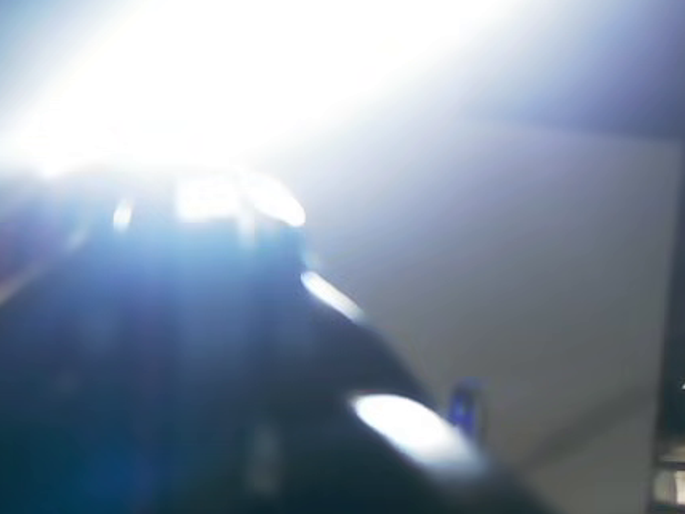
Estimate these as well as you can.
Based on this photo, what's the distance between the point at (562, 279) and the point at (535, 202), in feet? Number only. Answer: 0.9
Based on this photo, what's the distance between the point at (407, 181) and the point at (612, 418), in feet? Number only. Answer: 3.4
Based on this photo, what's the distance between the point at (501, 210) and the point at (428, 138), in feet? Number only. Answer: 1.2
Quick one: depth of the point at (562, 279), in feet? Number only. Answer: 10.4
The point at (535, 202) — depth, in feet? Number only. Answer: 10.5
What depth would a depth sensor at the camera report for the point at (612, 418), in feet? Number only. Answer: 10.3
Say the depth of the point at (428, 138). Use feet. Number only. Answer: 10.3
